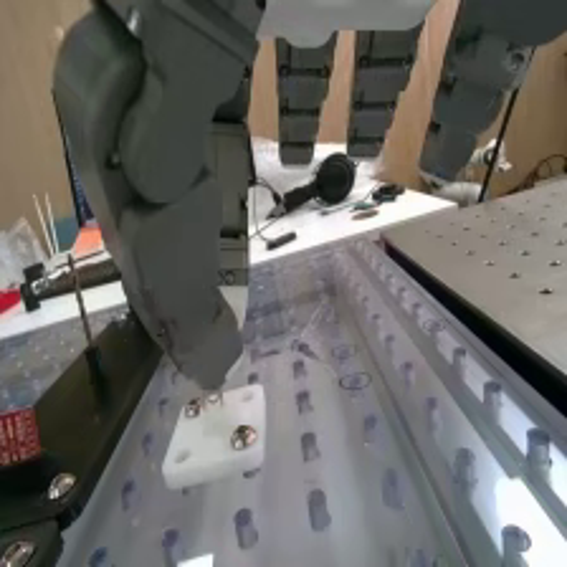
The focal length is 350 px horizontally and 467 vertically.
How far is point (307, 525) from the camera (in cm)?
10.8
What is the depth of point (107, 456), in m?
0.156
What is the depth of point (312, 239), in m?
0.691
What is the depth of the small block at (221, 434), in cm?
14.5
